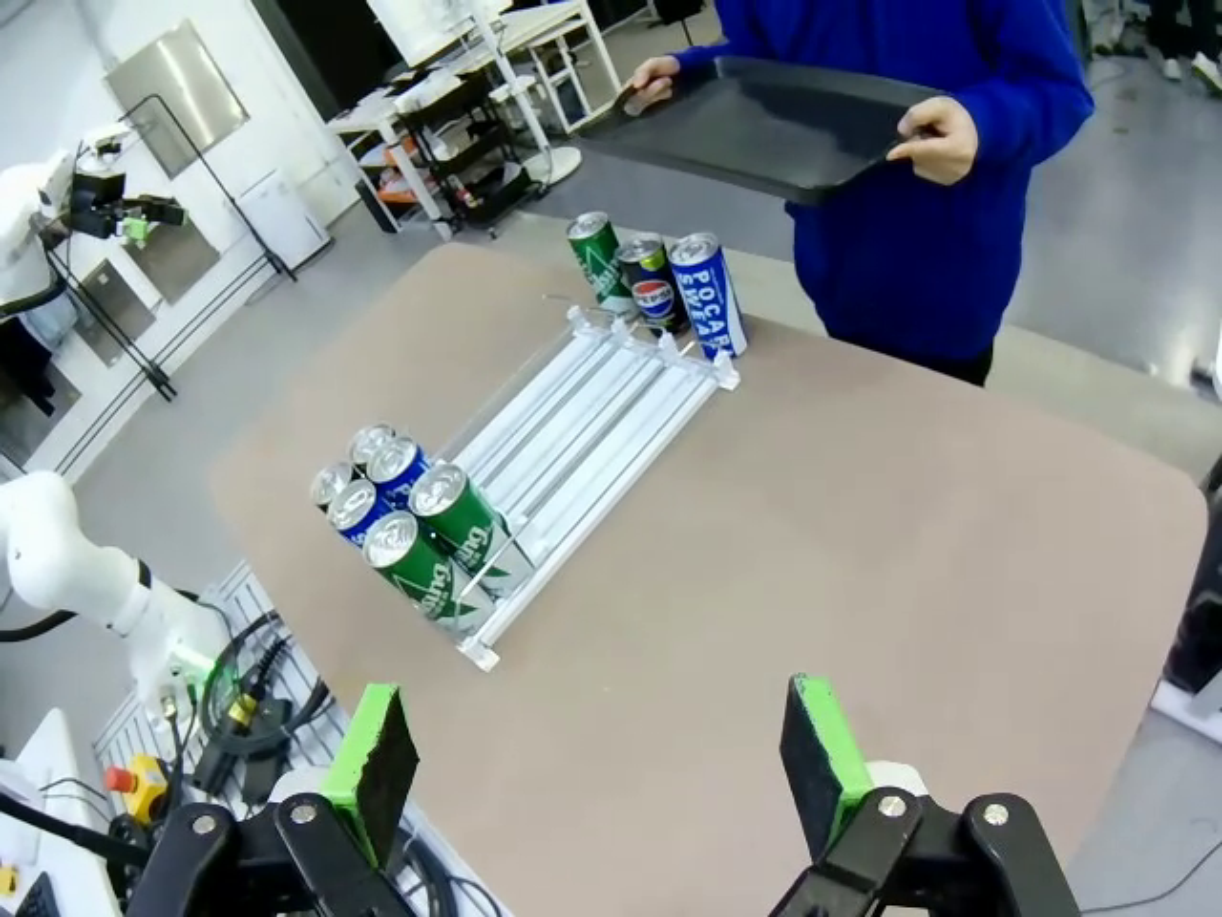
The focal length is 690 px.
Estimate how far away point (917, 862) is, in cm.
8.4
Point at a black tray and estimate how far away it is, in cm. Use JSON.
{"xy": [791, 132], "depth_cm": 59.2}
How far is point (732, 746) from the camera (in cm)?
47.2
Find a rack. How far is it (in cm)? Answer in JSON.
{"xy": [566, 438], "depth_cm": 72.1}
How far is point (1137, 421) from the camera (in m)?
1.392
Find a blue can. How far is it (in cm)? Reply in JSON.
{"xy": [396, 467], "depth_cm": 57.5}
